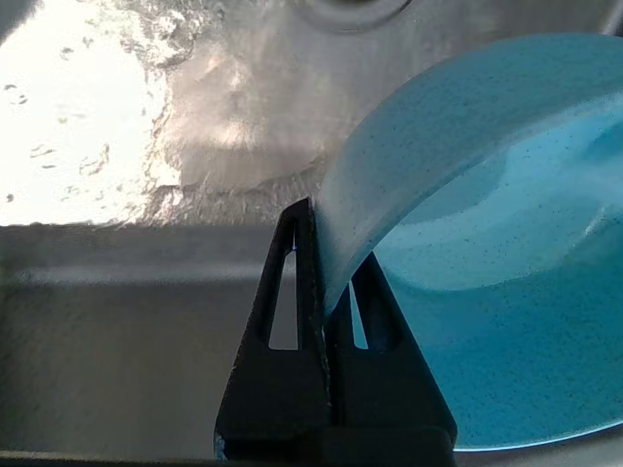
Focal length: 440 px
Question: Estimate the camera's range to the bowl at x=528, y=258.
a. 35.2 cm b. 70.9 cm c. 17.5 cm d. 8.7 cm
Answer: c

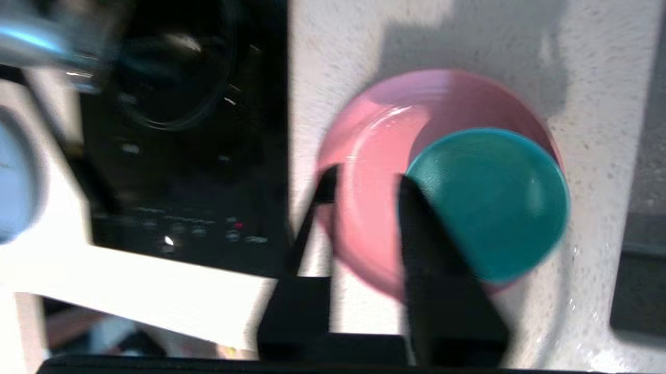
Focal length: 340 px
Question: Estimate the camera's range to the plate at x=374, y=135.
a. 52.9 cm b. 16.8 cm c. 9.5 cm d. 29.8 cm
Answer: d

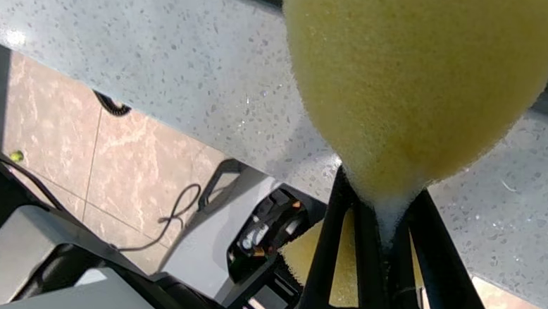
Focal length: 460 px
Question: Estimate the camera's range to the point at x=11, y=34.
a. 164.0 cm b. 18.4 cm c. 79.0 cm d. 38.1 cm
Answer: d

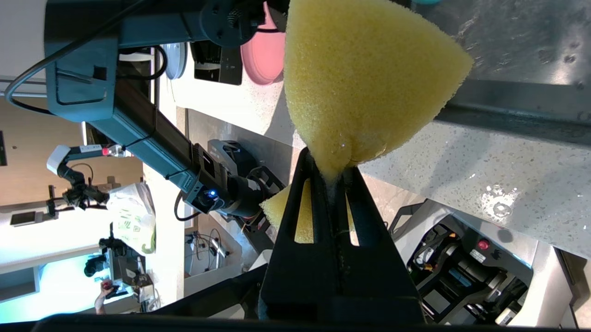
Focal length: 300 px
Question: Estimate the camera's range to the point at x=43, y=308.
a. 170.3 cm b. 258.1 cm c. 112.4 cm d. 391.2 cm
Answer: d

